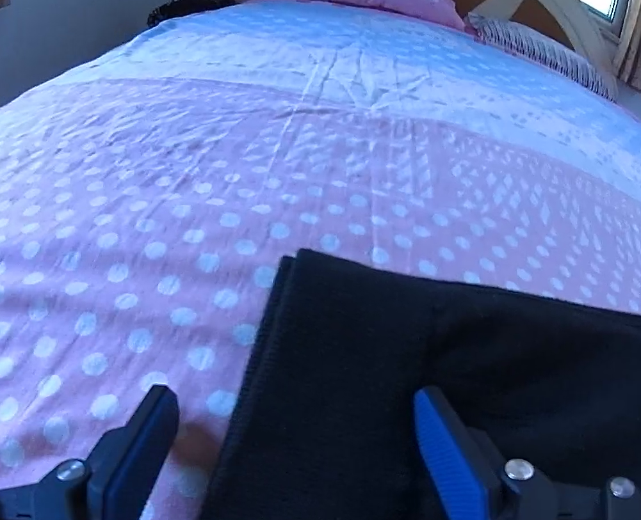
Estimate the distance that separates pixel column 460, row 268 and pixel column 526, row 290. Answer in mm. A rough figure will do. Answer in a sentence.
Answer:
A string stretched from pixel column 460, row 268 to pixel column 526, row 290 would measure 39mm.
What's the distance from my viewpoint to pixel column 501, row 38 in mm? A rough figure will do. Answer in a sentence.
Answer:
The depth of pixel column 501, row 38 is 1209mm.
depth from camera for pixel column 510, row 220
Answer in mm. A rough figure will do. Answer in a sentence.
Answer:
The distance between the lens and pixel column 510, row 220 is 235mm.
From the camera's point of view, is pixel column 460, row 268 or pixel column 95, row 242 farther away? Answer in a sentence.
Answer:
Depth comparison of pixel column 95, row 242 and pixel column 460, row 268: the farther is pixel column 460, row 268.
Pixel column 440, row 35 is how far from the camera in mm? A rough figure will do. Answer in a sentence.
Answer:
In camera coordinates, pixel column 440, row 35 has a depth of 914mm.
How far into the scene is pixel column 551, row 189, counting from the camera in mm? A rough figure will do. Answer in a sentence.
Answer:
The depth of pixel column 551, row 189 is 289mm.
Guess how far pixel column 526, row 290 is from the lens. Answer in mm. A rough figure will do. Answer in a sentence.
Answer:
The z-distance from the camera to pixel column 526, row 290 is 184mm.
Between pixel column 551, row 189 and pixel column 95, row 242, what's the distance in mm? A rough figure will do. Answer in a sentence.
Answer:
The estimated distance from pixel column 95, row 242 to pixel column 551, row 189 is 329mm.
